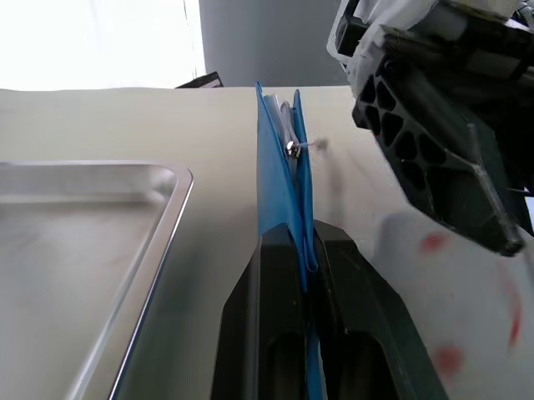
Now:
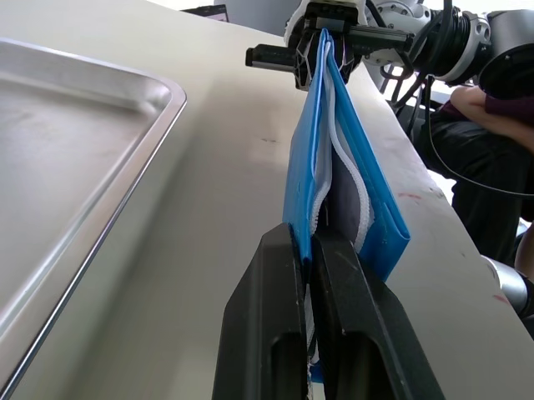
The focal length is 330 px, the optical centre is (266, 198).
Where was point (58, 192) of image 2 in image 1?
[69, 322]
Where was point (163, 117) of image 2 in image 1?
[171, 204]
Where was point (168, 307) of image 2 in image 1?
out of view
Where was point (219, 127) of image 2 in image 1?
[234, 197]
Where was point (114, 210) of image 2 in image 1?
[130, 339]
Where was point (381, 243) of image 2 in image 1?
on the gripper
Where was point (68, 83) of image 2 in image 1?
[72, 191]
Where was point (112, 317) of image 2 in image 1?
out of view
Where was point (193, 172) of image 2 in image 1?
[215, 260]
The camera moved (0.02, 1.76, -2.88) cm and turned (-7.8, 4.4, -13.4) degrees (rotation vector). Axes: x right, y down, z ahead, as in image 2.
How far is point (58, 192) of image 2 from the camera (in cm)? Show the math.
Same point in image 1: (69, 322)
Lens distortion: small
Corrected for the turn = (69, 322) rotated by (7.8, -4.4, 13.4) degrees = (21, 226)
Disparity in x = 21 - 58 = -37 px
Pixels from centre = 21 - 266 = -245 px
Depth = (focal length * move right - pixels from centre * move ahead) / disparity = (330 * 0.02 - (-245) * (-2.88)) / (-37) = (6.6 - 705.6) / (-37) = -699 / (-37) = 18.9 cm
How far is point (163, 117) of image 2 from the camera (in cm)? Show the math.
Same point in image 1: (171, 204)
Lens distortion: small
Corrected for the turn = (171, 204) rotated by (7.8, -4.4, 13.4) degrees = (148, 133)
Disparity in y = 133 - 117 = 16 px
Pixels from centre = 133 - 198 = -65 px
Depth = (focal length * move down - pixels from centre * move ahead) / disparity = (330 * 1.76 - (-65) * (-2.88)) / 16 = (580.8 - 187.2) / 16 = 393.6 / 16 = 24.6 cm
